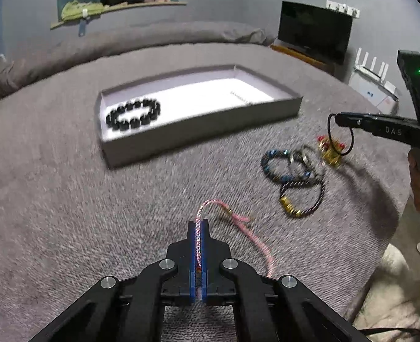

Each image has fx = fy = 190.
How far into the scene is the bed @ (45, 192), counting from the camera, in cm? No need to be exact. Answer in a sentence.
It's roughly 15 cm from the lens.
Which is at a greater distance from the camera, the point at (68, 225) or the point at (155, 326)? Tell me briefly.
The point at (68, 225), by depth.
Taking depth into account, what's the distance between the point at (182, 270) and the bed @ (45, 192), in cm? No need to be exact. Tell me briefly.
roughly 19 cm
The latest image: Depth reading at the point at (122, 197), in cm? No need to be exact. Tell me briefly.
Approximately 15 cm.
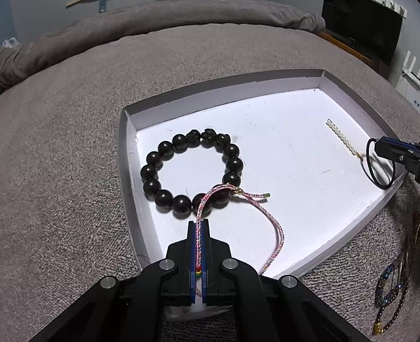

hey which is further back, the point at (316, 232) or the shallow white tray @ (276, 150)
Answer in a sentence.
The farther one is the shallow white tray @ (276, 150).
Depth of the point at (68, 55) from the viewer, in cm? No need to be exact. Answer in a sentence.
I'd estimate 43 cm.
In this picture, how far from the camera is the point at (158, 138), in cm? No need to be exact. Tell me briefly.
About 19 cm from the camera.
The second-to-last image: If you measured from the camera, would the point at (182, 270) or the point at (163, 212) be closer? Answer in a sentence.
The point at (182, 270) is closer to the camera.
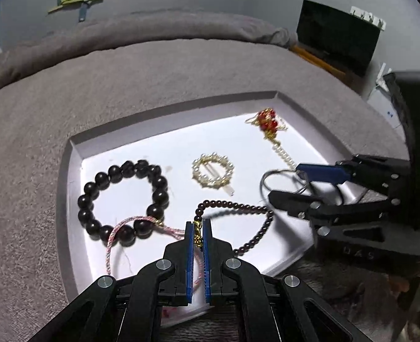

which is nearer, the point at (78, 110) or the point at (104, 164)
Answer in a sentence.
It's the point at (104, 164).
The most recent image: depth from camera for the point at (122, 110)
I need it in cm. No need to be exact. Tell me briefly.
Approximately 25 cm.
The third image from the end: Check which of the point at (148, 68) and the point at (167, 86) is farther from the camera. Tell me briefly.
the point at (148, 68)
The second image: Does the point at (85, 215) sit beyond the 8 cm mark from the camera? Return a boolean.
True
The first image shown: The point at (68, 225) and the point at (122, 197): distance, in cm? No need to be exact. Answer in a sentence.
I'd say 6 cm.
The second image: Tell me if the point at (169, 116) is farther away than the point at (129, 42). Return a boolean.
False
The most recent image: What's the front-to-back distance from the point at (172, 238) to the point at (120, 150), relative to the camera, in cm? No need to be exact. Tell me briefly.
Just about 5 cm.
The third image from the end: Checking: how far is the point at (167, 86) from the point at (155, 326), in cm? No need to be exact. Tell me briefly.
Looks like 36 cm.
